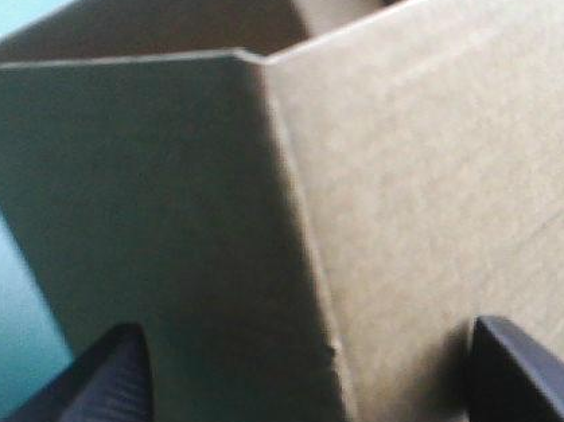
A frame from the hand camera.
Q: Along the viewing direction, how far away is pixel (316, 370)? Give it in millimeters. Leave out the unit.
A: 99
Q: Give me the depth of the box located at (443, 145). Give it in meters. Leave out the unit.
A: 0.106
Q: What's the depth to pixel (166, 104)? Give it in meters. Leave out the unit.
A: 0.093
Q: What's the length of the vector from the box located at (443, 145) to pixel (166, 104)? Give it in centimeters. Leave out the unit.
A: 4.4
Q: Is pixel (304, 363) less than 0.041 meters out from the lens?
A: no
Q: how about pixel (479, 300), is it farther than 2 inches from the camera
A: yes
